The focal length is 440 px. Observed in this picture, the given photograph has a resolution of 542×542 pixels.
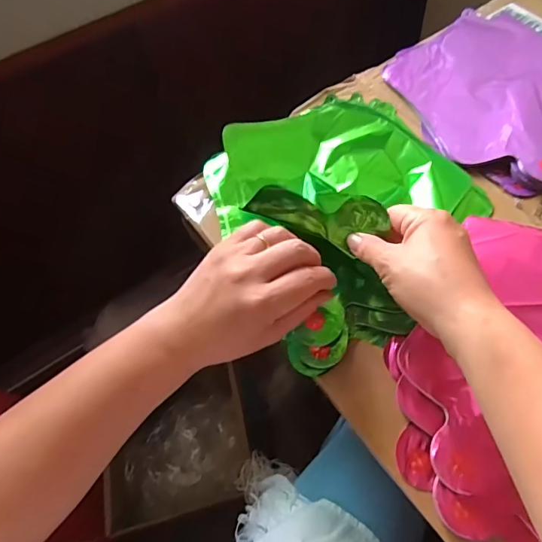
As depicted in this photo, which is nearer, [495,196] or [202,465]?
[495,196]

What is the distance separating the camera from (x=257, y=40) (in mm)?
625

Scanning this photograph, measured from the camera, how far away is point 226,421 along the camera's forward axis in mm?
912

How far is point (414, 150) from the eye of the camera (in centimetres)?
41.9

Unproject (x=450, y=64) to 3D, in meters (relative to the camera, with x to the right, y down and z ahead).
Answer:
(0.211, -0.243, 0.484)

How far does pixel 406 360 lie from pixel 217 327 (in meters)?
0.150

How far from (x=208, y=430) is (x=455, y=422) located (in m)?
0.669

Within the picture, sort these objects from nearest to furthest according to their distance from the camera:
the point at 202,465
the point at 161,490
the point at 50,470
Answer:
the point at 50,470 < the point at 161,490 < the point at 202,465

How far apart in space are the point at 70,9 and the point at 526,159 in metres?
1.297

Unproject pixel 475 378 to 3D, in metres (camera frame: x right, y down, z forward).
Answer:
(0.115, 0.060, 0.242)

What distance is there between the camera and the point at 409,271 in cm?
27.7

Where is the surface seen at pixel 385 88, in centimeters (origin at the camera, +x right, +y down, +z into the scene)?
(13.2, -21.1, 48.4)

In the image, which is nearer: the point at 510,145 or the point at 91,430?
the point at 91,430

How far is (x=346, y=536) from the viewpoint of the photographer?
0.470 metres

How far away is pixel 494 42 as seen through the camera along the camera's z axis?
1.609ft

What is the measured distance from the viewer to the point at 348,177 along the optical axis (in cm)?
41.9

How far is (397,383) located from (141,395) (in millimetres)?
188

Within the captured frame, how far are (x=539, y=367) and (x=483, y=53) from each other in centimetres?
41.8

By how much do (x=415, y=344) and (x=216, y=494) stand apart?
585mm

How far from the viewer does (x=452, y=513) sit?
0.294 meters

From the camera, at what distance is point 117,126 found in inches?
32.35

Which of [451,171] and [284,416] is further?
[284,416]

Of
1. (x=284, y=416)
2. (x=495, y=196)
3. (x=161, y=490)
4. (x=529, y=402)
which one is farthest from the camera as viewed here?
(x=284, y=416)
